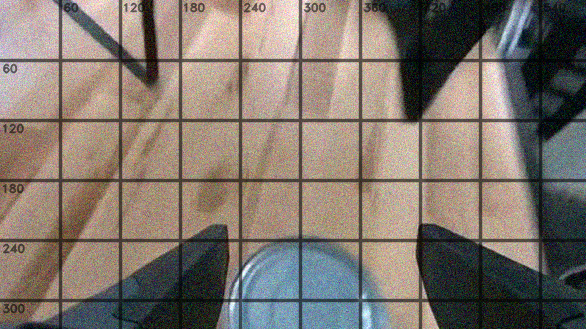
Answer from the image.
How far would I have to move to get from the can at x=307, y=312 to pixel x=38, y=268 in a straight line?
5.9 inches
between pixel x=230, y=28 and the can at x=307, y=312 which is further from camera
Pixel x=230, y=28
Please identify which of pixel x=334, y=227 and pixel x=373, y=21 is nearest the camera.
Pixel x=334, y=227
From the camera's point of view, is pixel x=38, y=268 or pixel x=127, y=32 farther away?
Pixel x=127, y=32
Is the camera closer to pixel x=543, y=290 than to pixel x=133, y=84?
Yes
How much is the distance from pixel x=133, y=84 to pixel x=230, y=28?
4.5 inches
